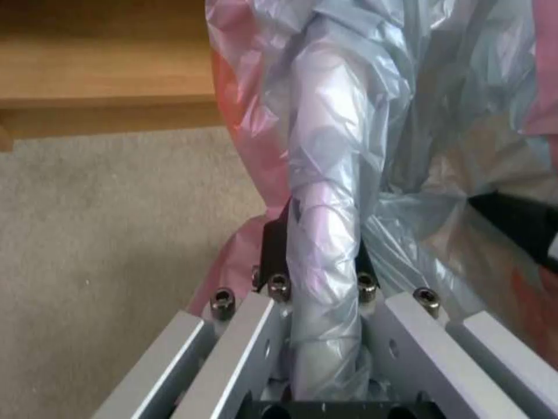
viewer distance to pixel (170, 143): 449 millimetres
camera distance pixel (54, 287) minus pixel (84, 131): -70 millimetres
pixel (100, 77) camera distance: 384 millimetres
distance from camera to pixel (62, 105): 361 millimetres
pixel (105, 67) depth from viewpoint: 393 millimetres
